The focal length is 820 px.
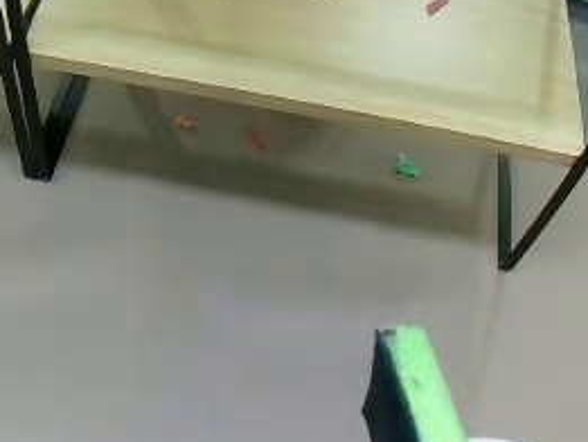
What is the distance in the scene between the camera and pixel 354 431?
1.948 feet

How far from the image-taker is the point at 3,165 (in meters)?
0.655

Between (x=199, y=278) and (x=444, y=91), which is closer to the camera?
(x=444, y=91)

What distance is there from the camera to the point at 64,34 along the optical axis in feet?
1.740

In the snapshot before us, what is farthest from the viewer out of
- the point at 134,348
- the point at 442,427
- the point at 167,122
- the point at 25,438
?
the point at 167,122

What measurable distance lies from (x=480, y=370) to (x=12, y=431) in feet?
1.178

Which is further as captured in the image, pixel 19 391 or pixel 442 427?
pixel 19 391

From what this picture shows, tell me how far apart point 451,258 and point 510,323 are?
0.243ft

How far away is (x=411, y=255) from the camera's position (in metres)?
0.674

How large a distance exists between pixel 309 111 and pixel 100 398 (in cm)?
25.5

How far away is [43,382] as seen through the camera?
57.3cm

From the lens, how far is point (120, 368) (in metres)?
0.589

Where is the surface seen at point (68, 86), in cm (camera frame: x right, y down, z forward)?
(-19.9, -11.9, 69.7)

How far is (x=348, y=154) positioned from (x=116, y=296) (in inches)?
9.37

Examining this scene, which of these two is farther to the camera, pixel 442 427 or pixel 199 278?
pixel 199 278

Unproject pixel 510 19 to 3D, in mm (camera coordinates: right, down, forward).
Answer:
(171, -149, 602)

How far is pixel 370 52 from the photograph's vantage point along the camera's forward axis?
561 mm

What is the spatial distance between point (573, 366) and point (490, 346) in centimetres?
7.6

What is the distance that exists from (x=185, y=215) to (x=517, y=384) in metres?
0.302

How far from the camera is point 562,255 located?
695 millimetres

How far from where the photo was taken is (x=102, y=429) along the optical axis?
0.564m

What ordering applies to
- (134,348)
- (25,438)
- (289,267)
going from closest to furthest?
(25,438), (134,348), (289,267)

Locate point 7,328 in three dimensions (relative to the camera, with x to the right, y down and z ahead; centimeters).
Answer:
(-21.4, 8.5, 58.8)
